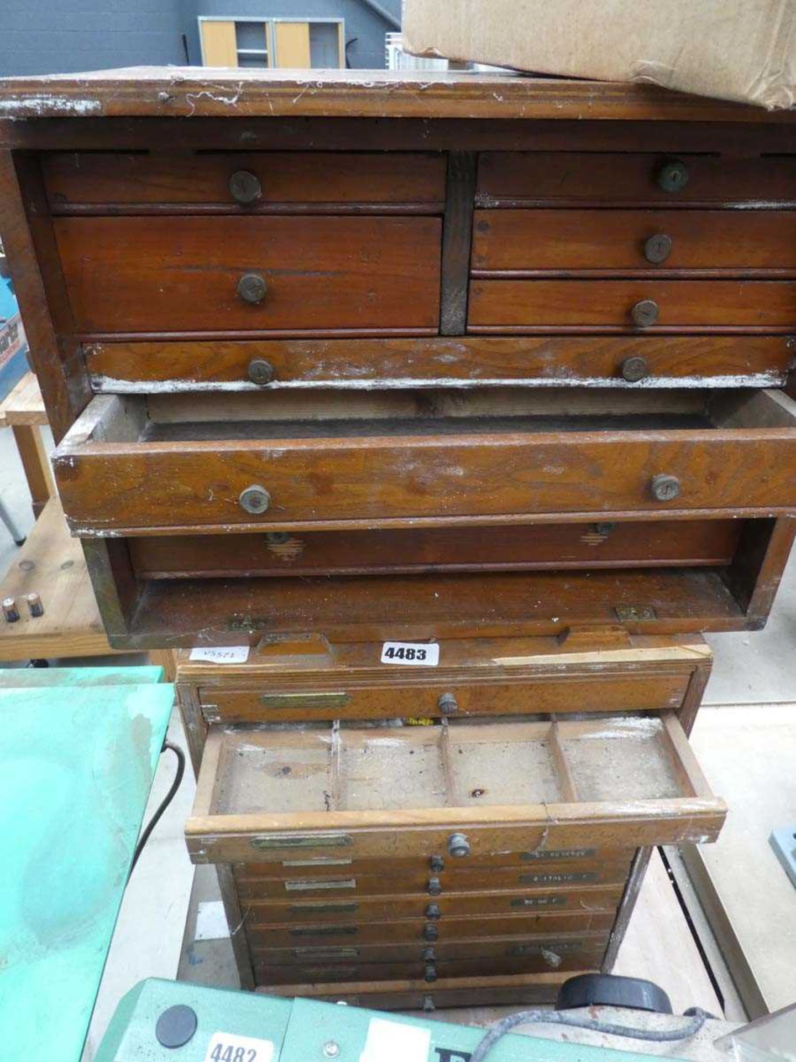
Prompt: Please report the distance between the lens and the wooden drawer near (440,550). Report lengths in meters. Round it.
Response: 0.65 meters from the camera.

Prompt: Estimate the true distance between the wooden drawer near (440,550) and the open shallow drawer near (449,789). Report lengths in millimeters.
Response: Looks like 157 millimeters.

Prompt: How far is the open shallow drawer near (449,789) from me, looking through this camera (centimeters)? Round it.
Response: 66 centimeters or so.

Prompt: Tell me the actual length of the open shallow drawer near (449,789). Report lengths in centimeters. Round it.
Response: 34 centimeters.

